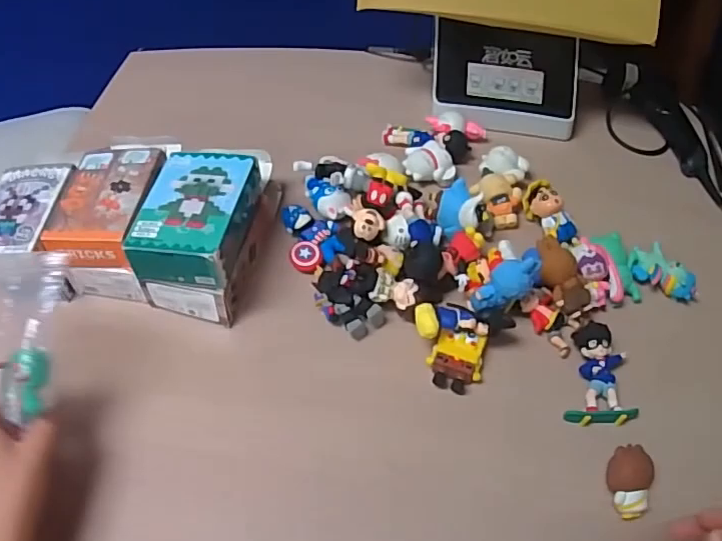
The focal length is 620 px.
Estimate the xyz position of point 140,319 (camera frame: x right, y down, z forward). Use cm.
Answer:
(-19.1, 4.1, 51.2)

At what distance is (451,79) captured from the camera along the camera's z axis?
0.624 metres

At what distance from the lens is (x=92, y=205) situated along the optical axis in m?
0.484

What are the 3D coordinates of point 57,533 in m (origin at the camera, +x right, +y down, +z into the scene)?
(-0.223, 0.195, 0.389)

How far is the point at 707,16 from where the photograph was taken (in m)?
0.677

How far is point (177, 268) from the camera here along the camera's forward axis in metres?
0.463

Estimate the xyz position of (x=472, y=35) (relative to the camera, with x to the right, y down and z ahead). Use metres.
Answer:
(0.124, -0.243, 0.599)

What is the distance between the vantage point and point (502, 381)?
1.556 ft

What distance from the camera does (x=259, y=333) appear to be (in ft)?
1.646

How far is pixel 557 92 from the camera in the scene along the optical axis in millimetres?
618

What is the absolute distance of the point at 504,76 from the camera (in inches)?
24.35

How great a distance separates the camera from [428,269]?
19.45 inches
